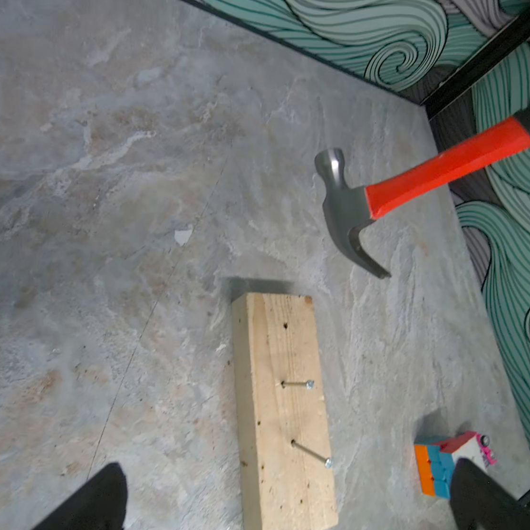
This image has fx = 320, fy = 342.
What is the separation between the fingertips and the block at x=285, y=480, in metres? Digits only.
0.205
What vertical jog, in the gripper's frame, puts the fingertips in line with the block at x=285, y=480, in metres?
0.171 down
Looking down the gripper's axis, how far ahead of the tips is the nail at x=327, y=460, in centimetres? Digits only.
10.0
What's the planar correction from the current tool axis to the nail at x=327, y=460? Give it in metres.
0.030 right and 0.130 down
